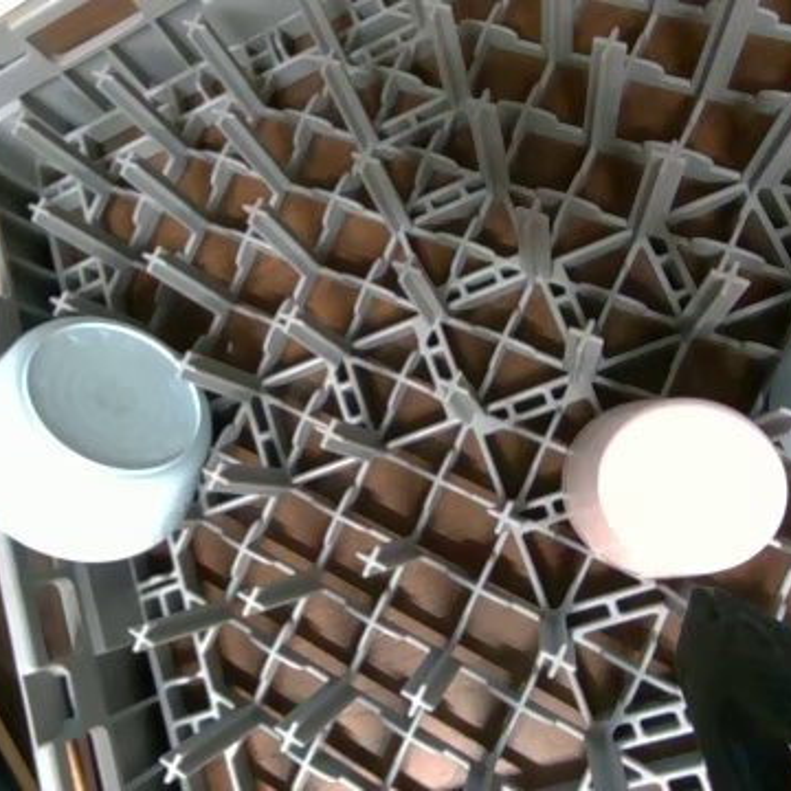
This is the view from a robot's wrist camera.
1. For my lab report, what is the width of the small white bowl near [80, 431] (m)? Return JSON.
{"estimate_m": 0.107}
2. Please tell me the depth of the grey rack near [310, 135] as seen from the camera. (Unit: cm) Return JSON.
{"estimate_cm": 40.7}
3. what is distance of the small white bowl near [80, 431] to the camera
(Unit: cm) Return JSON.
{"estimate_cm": 29.6}
